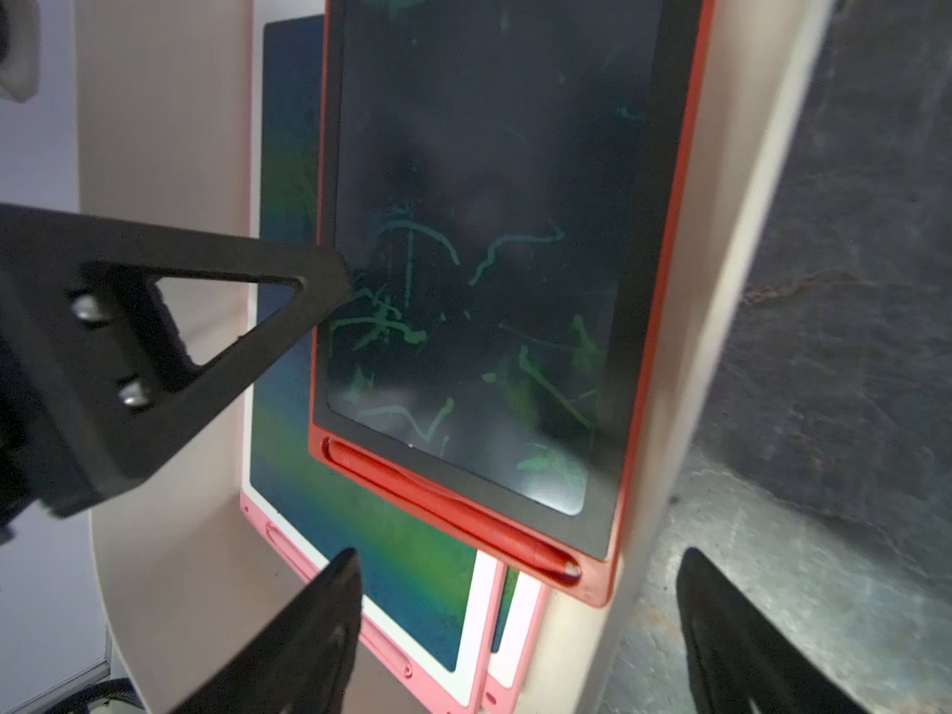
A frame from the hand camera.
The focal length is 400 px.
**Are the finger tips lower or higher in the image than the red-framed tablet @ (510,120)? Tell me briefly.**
The finger tips are lower in the image.

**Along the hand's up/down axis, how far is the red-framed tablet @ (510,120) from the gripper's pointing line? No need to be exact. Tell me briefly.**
Approximately 4 inches up.

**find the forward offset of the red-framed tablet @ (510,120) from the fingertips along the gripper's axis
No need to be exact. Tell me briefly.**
2 inches.

